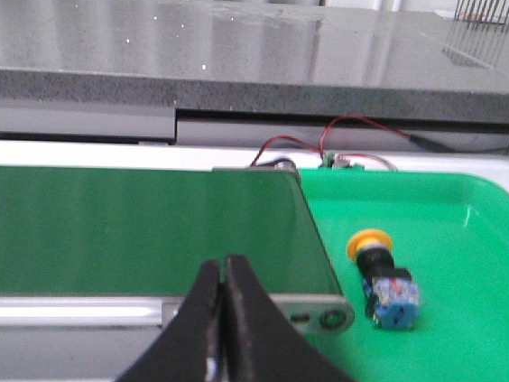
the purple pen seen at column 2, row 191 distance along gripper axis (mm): No purple pen in view.
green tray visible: Yes.
